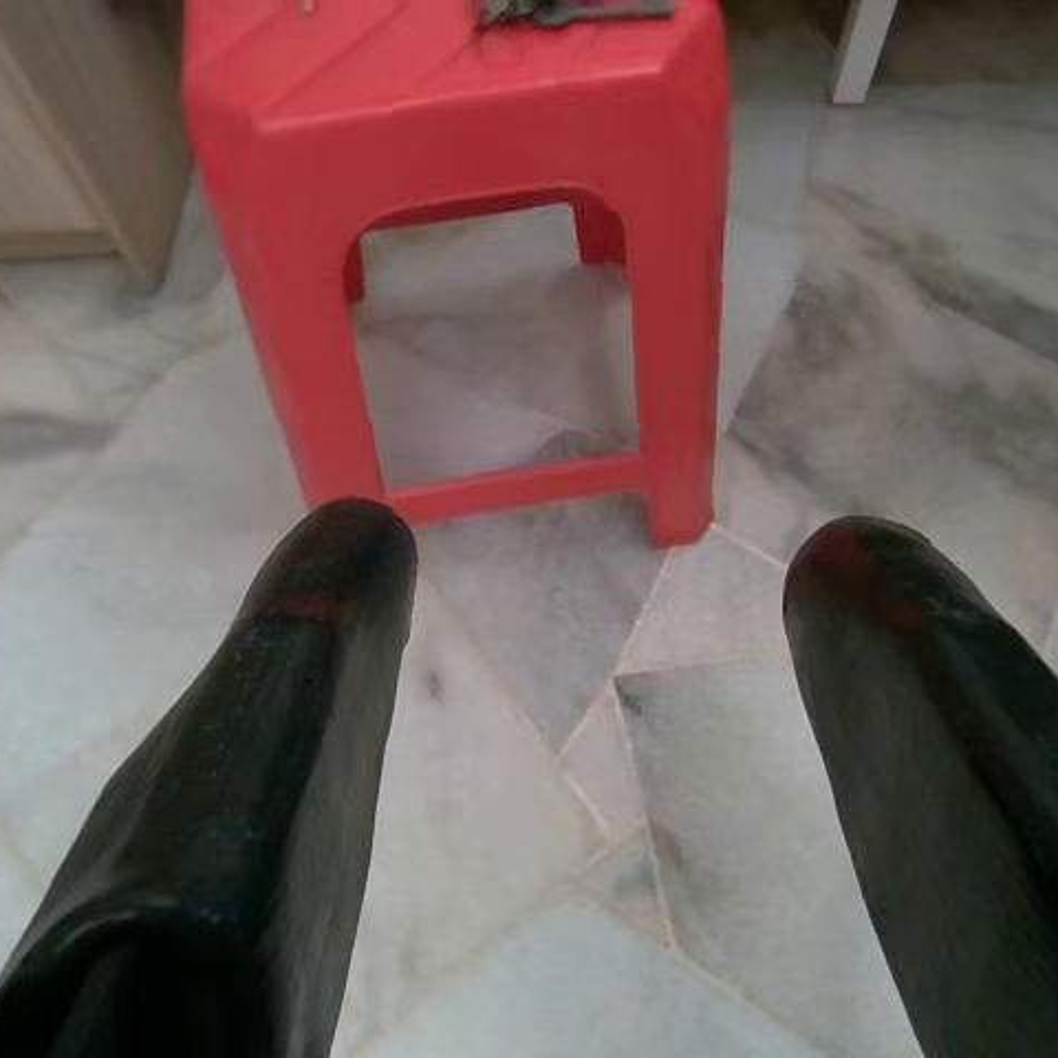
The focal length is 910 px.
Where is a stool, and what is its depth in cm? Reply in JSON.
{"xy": [468, 113], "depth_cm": 41.4}
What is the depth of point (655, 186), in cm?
46.5
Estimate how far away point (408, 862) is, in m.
0.683
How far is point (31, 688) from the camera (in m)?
0.770
